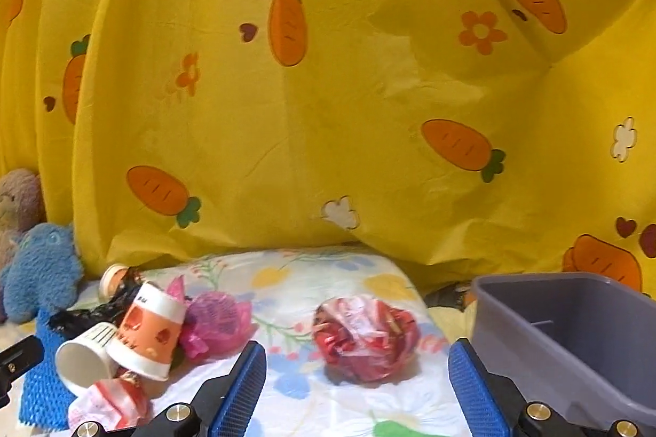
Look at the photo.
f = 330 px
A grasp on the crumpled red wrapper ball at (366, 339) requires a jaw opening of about 9 cm.
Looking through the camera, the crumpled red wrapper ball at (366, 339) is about 27 cm away.
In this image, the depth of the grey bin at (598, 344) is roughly 34 cm.
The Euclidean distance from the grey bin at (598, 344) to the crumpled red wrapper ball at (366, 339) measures 32 cm.
